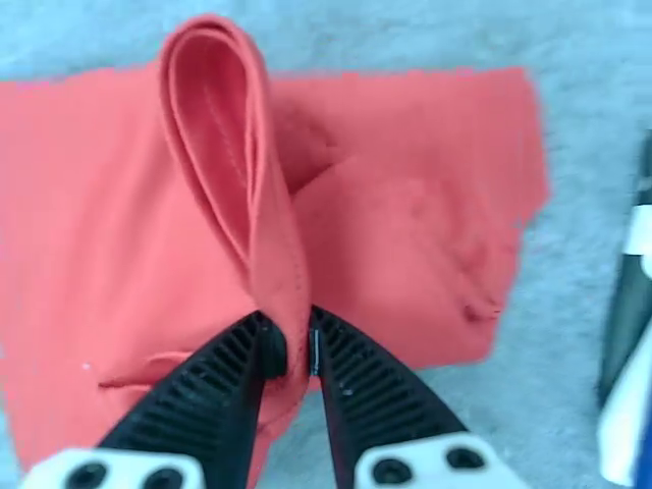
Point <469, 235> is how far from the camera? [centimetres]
18.0cm from the camera.
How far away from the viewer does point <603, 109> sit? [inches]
Roughly 7.7in from the viewpoint.
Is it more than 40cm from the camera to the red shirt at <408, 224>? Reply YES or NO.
NO
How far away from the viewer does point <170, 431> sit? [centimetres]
The camera is 8.3cm from point <170, 431>.
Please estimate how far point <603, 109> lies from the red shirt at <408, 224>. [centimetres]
10.0cm
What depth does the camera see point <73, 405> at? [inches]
6.9in from the camera.
